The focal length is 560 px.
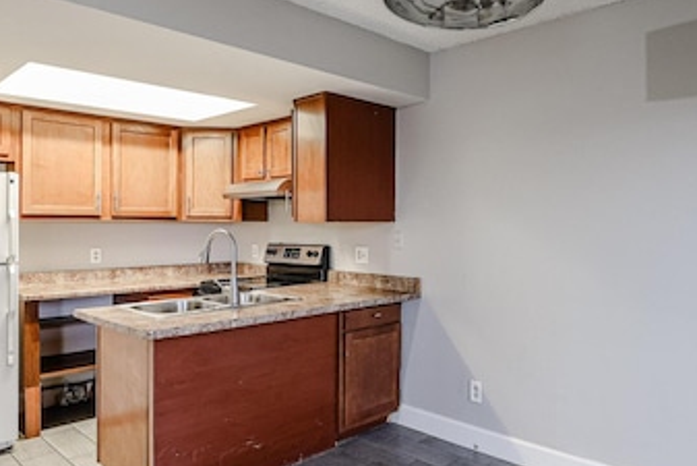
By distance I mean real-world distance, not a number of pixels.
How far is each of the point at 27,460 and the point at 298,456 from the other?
1.48 m

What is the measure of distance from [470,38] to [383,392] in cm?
221

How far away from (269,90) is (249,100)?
1.13 ft

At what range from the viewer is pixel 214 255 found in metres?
5.26

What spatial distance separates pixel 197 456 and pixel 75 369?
167cm

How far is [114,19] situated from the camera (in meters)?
2.29

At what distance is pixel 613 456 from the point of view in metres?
2.54

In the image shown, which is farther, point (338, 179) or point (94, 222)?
point (94, 222)

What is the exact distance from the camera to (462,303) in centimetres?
325

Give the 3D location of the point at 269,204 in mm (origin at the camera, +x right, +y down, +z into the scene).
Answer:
(-610, -242, 4858)

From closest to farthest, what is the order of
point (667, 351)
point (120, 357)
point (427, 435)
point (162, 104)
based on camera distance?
1. point (667, 351)
2. point (120, 357)
3. point (427, 435)
4. point (162, 104)

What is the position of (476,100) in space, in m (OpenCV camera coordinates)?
(0.77, -0.77, 3.16)

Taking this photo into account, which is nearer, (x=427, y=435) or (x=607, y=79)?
(x=607, y=79)

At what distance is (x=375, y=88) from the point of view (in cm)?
320

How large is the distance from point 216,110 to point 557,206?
8.01ft

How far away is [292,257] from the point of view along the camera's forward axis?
4393 millimetres

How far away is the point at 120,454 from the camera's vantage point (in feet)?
9.16

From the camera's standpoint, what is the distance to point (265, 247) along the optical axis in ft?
16.0

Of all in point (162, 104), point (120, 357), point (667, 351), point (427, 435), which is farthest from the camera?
point (162, 104)

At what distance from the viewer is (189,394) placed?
2.64 metres

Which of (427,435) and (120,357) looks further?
(427,435)

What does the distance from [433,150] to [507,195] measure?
0.65m

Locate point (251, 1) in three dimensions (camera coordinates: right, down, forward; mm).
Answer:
(-409, -1043, 2618)
